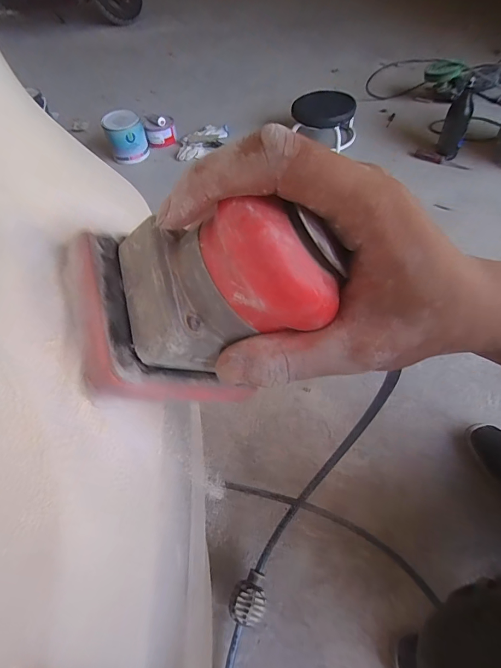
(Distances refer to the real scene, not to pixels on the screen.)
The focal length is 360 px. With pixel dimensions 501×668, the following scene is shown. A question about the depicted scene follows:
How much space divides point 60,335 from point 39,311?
0.012 m

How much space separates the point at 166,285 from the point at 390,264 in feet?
0.268

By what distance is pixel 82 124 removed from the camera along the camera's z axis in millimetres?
1738

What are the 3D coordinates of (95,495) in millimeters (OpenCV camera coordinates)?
(-49, 51, 114)

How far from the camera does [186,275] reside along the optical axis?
13.6 cm

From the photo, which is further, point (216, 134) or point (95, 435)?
point (216, 134)

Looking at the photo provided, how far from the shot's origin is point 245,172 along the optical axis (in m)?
0.111

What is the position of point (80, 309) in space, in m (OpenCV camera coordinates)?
(-0.065, -0.009, 0.138)

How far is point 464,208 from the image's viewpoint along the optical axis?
1.235 metres

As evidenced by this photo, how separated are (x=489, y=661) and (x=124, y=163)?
5.706 ft

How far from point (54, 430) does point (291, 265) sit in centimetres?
9.3

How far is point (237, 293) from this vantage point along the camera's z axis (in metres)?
0.129

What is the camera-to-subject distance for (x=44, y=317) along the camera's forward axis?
0.132 meters

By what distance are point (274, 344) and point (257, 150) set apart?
0.066 meters

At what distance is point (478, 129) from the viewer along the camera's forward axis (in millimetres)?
1560

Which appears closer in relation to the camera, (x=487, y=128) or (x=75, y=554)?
(x=75, y=554)

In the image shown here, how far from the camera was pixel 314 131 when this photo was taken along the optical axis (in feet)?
4.705

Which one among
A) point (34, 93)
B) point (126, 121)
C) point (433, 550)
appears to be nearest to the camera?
point (433, 550)

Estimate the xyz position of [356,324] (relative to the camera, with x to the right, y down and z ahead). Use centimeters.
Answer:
(4.1, -0.4, 14.0)

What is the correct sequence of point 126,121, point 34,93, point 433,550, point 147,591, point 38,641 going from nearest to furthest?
point 38,641 < point 147,591 < point 433,550 < point 126,121 < point 34,93

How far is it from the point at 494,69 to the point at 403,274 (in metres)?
2.113

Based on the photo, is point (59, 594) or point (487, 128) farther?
point (487, 128)

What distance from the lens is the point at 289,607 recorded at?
59.6 cm
